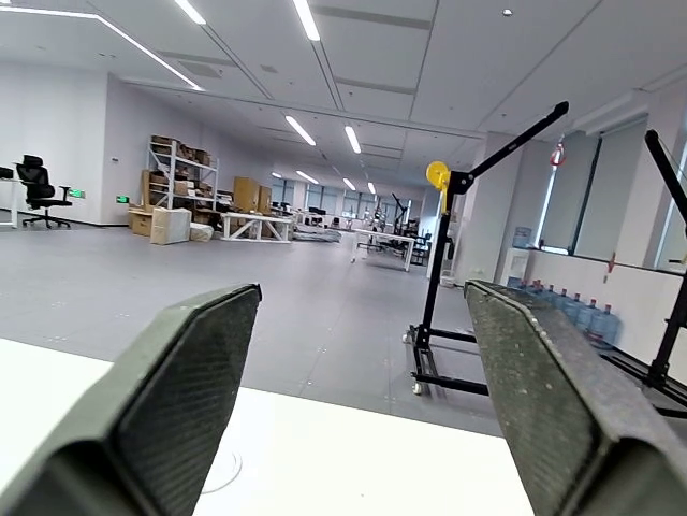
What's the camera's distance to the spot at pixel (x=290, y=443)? 34.1 centimeters
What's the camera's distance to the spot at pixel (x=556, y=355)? 6.1 centimeters
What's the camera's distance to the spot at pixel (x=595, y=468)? 5.0 centimeters
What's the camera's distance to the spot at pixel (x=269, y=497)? 27.5 centimeters
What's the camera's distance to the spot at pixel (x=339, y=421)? 39.1 centimeters
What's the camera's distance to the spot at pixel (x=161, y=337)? 6.2 centimeters
